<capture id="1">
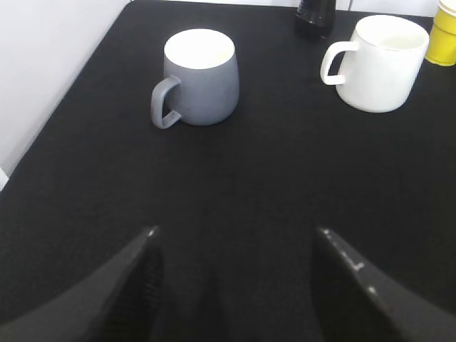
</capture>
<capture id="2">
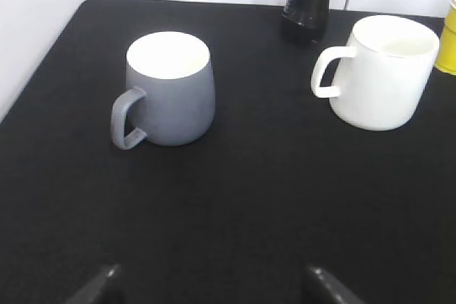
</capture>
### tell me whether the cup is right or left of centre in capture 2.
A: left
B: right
B: right

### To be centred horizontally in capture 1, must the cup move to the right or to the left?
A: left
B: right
A: left

